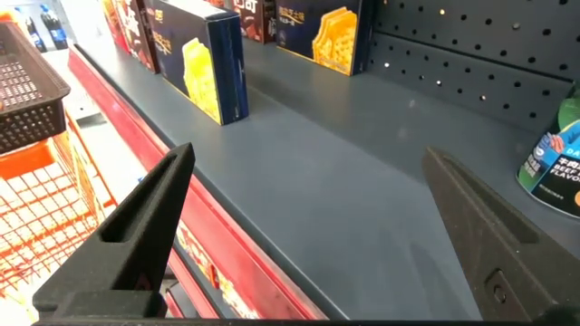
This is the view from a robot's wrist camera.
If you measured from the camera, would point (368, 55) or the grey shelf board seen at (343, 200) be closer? The grey shelf board seen at (343, 200).
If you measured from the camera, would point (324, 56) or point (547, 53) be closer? Point (547, 53).
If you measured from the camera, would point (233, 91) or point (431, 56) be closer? Point (233, 91).
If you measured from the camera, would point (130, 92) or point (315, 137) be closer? Point (315, 137).
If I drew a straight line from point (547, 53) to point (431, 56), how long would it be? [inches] Approx. 4.6 in.
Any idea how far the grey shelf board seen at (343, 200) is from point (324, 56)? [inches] Approx. 10.9 in.
